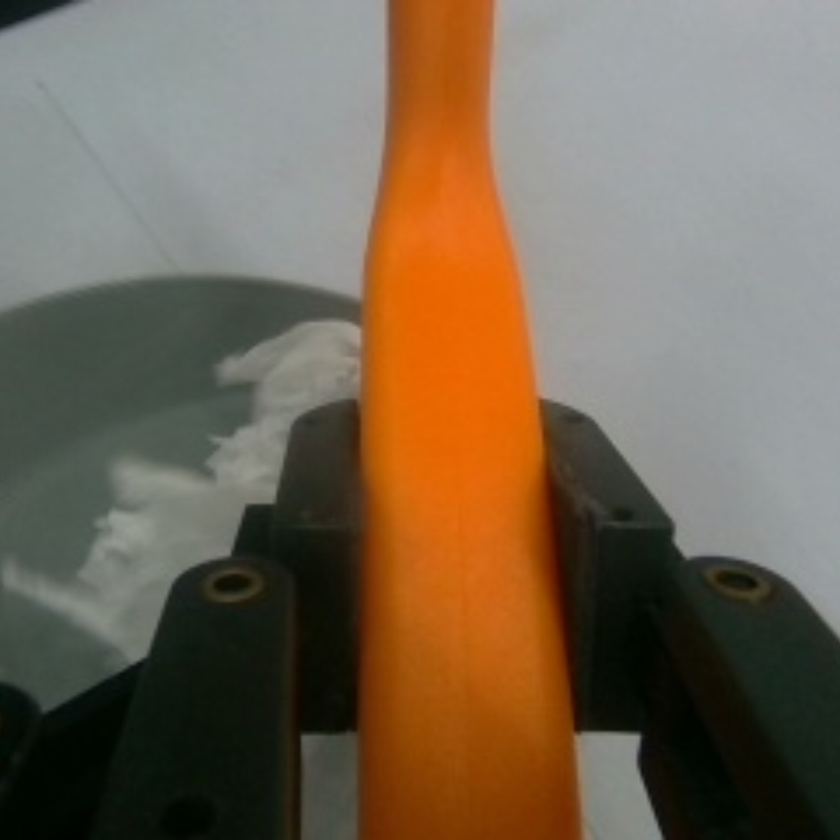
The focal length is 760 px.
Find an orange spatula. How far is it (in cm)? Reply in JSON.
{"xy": [467, 701], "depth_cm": 7.5}
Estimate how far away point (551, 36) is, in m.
0.28
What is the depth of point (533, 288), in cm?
21.7
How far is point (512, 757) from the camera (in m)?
0.07
